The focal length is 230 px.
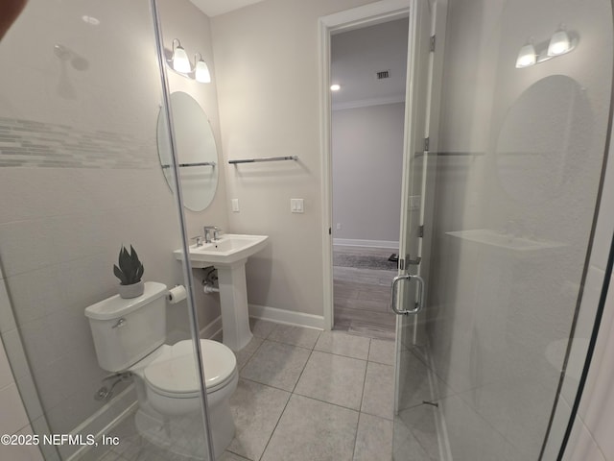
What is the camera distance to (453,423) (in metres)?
1.01

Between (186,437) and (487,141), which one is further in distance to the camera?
(186,437)

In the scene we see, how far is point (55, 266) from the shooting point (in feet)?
2.73

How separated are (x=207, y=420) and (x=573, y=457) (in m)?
0.98

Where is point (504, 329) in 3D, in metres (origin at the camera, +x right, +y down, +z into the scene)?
(0.55, 0.28, 0.65)

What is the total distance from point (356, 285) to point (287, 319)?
1136 mm

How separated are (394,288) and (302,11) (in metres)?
2.00

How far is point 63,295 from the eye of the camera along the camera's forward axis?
2.81ft

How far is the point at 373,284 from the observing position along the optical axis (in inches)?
117

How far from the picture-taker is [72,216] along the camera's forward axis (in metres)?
0.86

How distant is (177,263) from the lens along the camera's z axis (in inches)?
43.3

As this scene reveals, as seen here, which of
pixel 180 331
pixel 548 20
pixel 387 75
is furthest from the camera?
pixel 387 75

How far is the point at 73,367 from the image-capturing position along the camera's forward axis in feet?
2.93

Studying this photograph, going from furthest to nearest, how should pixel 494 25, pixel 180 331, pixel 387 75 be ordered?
pixel 387 75 → pixel 180 331 → pixel 494 25

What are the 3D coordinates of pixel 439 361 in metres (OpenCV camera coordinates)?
(0.75, 0.74, 1.31)

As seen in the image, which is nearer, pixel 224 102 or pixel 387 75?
pixel 224 102

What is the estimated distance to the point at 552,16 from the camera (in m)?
0.46

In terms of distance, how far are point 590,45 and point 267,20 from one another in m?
2.07

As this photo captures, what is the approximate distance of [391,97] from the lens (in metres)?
3.87

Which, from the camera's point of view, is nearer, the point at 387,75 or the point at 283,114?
the point at 283,114

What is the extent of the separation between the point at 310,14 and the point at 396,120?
9.12ft

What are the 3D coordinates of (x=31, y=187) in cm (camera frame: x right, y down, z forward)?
(-93, -14, 78)

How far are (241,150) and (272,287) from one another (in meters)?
1.29
